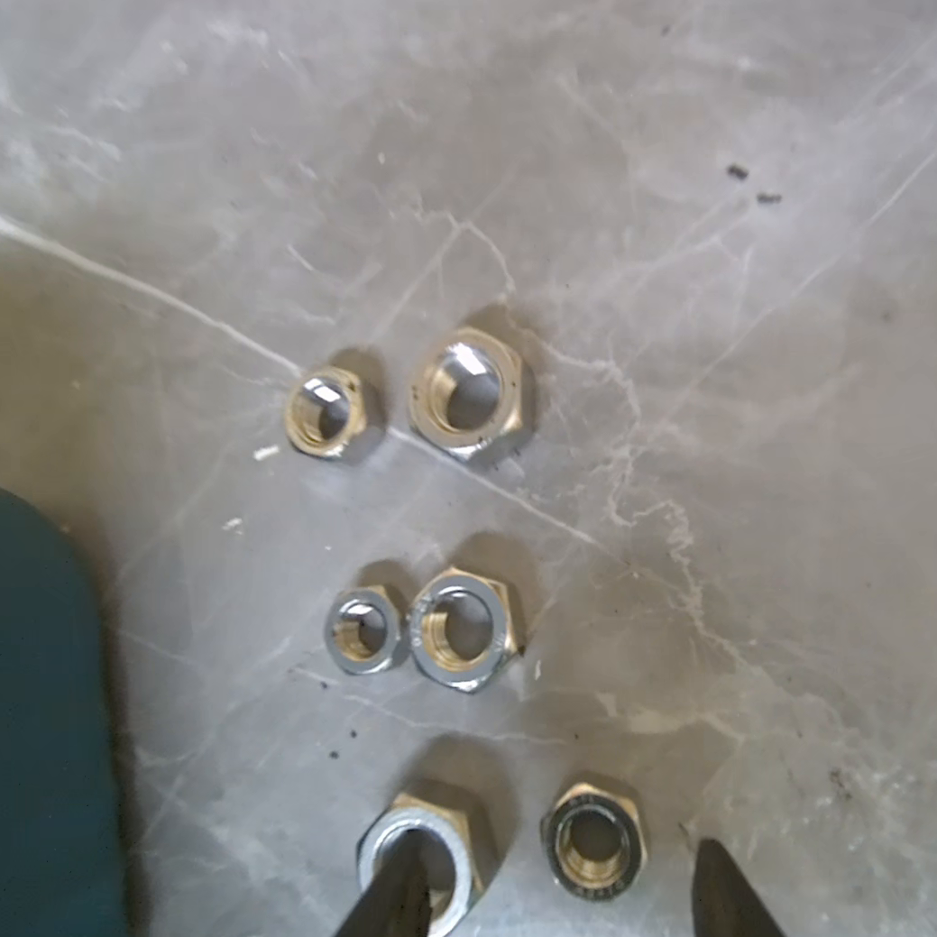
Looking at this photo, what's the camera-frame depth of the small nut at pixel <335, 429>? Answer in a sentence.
Looking through the camera, the small nut at pixel <335, 429> is about 14.1 cm away.
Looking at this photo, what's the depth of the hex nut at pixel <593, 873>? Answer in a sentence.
Looking through the camera, the hex nut at pixel <593, 873> is about 11.5 cm away.
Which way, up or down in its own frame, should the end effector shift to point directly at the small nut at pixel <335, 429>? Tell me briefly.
Shift up.
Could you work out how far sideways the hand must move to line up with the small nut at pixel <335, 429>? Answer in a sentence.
Relative to the jaws, the side-to-side position of the small nut at pixel <335, 429> is 5.1 cm to the left.
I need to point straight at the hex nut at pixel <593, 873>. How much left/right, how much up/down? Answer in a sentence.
To aim the arm at the hex nut at pixel <593, 873>, jog it 0.8 cm to the right and 1.8 cm down.
